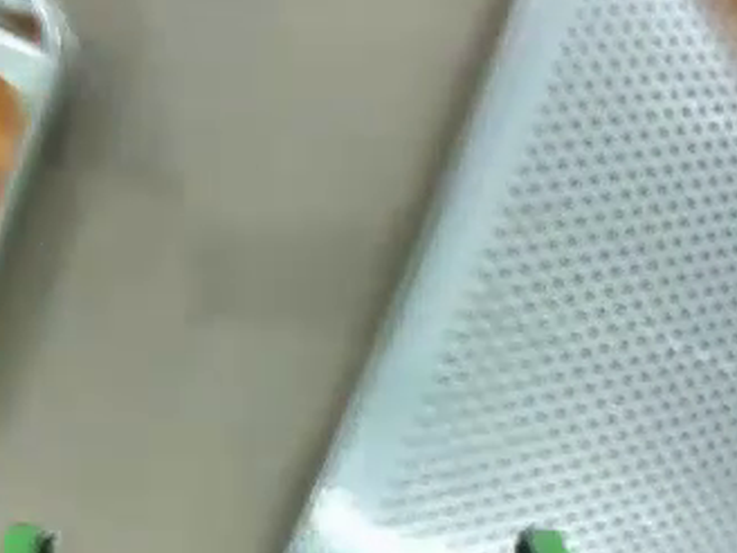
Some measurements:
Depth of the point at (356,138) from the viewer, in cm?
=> 27.9
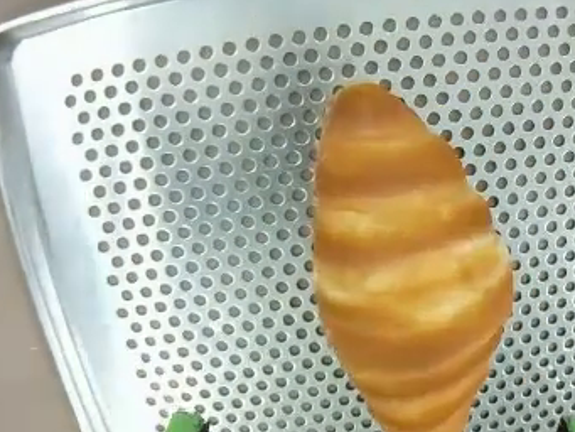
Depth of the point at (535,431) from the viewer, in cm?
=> 25.5
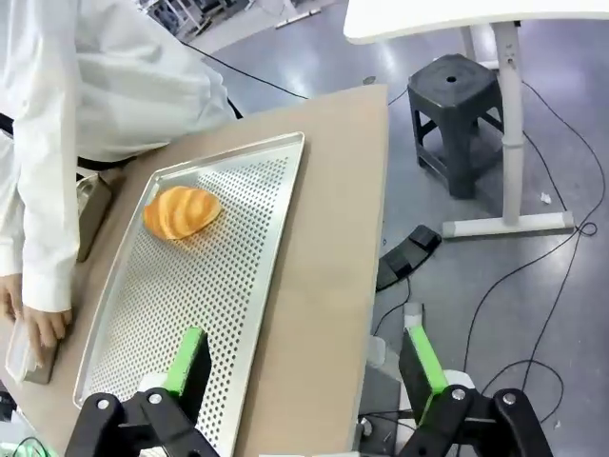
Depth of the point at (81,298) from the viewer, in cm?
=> 51.2
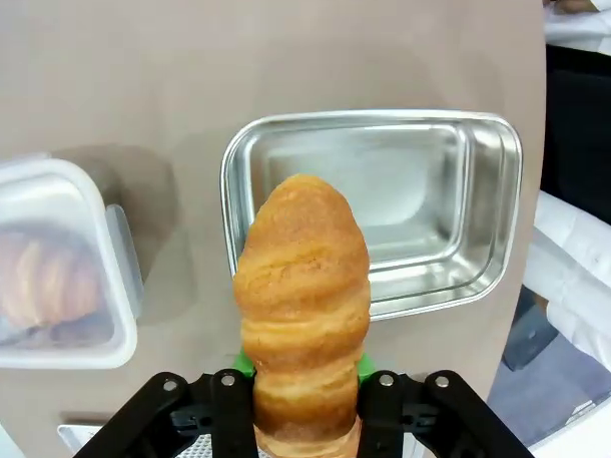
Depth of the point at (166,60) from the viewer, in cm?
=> 20.0
